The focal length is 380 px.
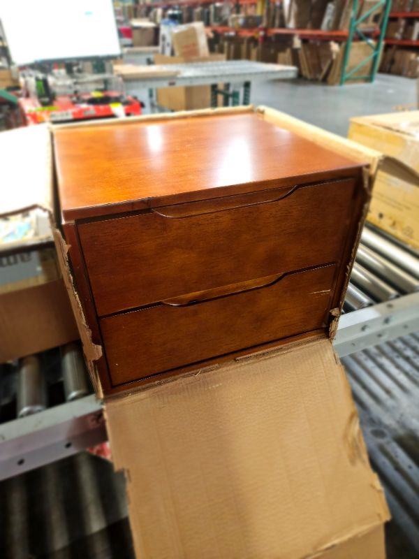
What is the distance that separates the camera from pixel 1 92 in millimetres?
1910

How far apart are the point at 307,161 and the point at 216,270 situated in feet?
0.69

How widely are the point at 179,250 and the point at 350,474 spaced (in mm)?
533

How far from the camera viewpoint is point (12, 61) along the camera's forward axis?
169cm

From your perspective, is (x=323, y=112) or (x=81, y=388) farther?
(x=323, y=112)

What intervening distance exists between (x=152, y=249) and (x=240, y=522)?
49cm

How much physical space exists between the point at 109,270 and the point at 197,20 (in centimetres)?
896

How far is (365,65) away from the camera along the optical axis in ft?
18.8

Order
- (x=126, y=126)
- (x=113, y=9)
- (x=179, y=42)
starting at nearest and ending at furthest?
(x=126, y=126) < (x=113, y=9) < (x=179, y=42)

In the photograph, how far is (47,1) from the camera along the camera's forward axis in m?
1.57

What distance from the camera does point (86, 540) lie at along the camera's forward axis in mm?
959

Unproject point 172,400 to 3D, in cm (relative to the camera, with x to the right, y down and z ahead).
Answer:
(-6, 21, 65)

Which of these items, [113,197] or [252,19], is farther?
[252,19]

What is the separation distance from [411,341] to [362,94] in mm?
4518

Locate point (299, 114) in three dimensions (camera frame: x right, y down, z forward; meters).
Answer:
(0.97, -1.79, 4.16)

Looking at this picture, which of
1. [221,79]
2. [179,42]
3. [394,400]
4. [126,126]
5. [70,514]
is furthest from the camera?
[179,42]

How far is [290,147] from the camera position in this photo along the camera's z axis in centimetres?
63

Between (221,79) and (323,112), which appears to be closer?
(221,79)

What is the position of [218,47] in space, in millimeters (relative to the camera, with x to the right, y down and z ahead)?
(185, -4545, 7500)

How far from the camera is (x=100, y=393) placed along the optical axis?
61cm

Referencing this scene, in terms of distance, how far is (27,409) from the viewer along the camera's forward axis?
669 mm

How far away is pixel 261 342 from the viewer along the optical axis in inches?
27.4

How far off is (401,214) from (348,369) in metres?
0.58
